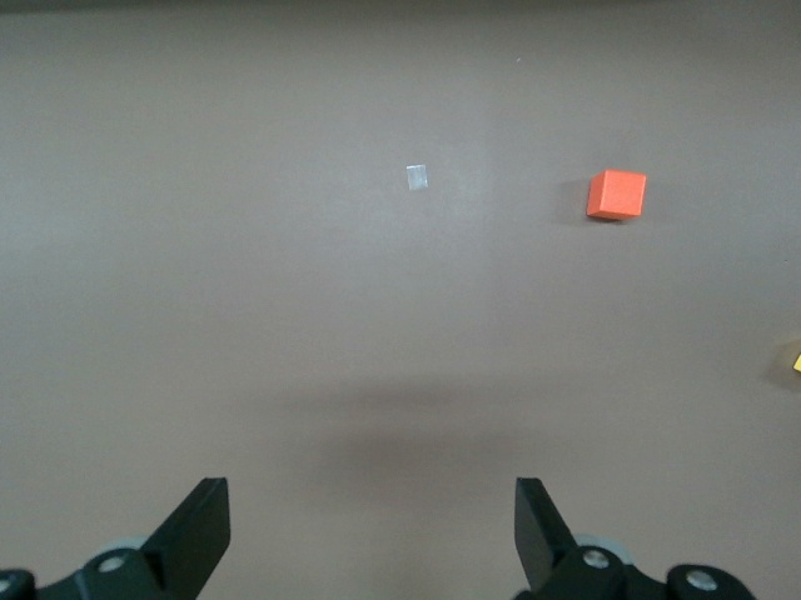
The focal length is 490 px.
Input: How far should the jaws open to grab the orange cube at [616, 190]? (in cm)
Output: 6.1
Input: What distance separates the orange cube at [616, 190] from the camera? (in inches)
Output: 22.6
